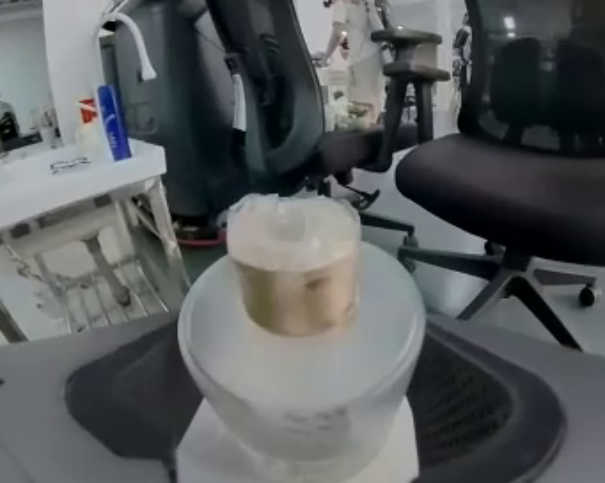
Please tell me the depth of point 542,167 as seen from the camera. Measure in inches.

approximately 16.3 in

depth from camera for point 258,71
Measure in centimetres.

approximately 59.6 cm

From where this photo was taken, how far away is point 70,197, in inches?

approximately 16.8 in

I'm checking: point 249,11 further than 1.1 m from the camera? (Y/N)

N

